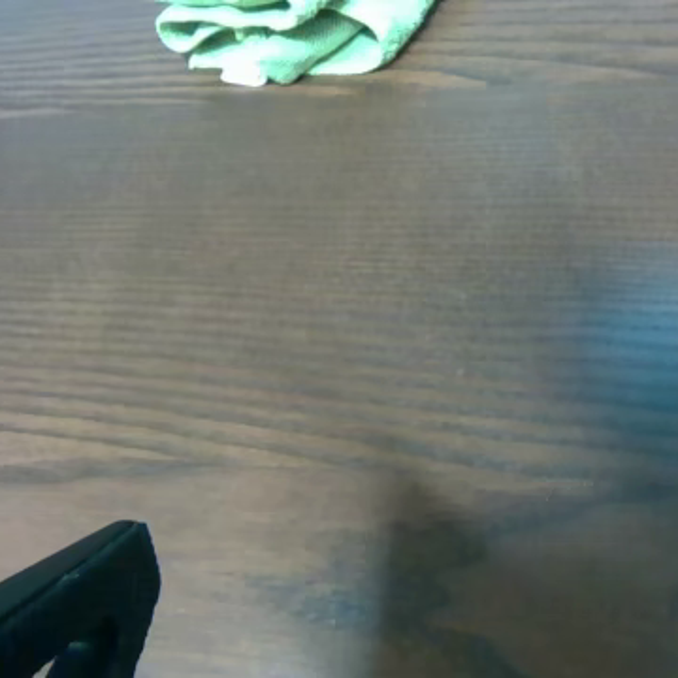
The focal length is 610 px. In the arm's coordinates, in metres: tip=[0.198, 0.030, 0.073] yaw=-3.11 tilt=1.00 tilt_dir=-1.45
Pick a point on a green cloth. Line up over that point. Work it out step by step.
Green cloth: at (268, 40)
Where the gripper would land: (467, 620)
Gap right in the image: about -0.086 m
Gap up in the image: about 0.247 m
Image right, in the arm's axes = (cos(yaw), sin(yaw)) = (cos(-3.11), sin(-3.11)) = (-1.000, -0.032)
Image up, in the arm's axes = (-sin(yaw), cos(yaw)) = (0.032, -1.000)
Move = gap right * image right + gap up * image up = -0.086 * (-1.000, -0.032) + 0.247 * (0.032, -1.000) = (0.094, -0.244) m
Goal = tip + move = (0.198, 0.030) + (0.094, -0.244) = (0.292, -0.214) m
Length of the move = sqrt(0.094^2 + (-0.244)^2) = 0.261 m
Lined up before moving (within 0.02 m)? 0.261 >= 0.02, so no
